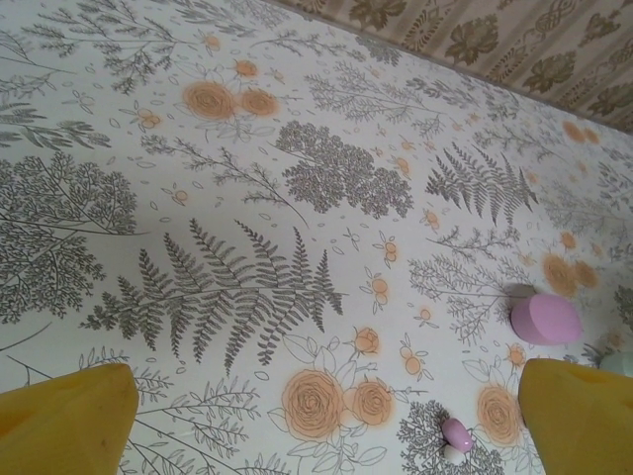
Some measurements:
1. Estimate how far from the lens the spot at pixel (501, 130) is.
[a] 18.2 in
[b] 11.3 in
[a] 18.2 in
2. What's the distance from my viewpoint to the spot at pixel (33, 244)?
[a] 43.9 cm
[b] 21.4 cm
[b] 21.4 cm
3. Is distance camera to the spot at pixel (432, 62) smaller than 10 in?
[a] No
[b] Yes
[a] No
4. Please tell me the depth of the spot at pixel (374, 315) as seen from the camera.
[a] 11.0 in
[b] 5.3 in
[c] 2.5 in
[a] 11.0 in
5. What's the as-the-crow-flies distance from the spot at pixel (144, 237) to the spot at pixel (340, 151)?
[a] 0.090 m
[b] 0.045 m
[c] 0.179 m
[c] 0.179 m
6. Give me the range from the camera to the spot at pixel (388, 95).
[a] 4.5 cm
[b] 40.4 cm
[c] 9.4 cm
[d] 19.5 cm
[b] 40.4 cm
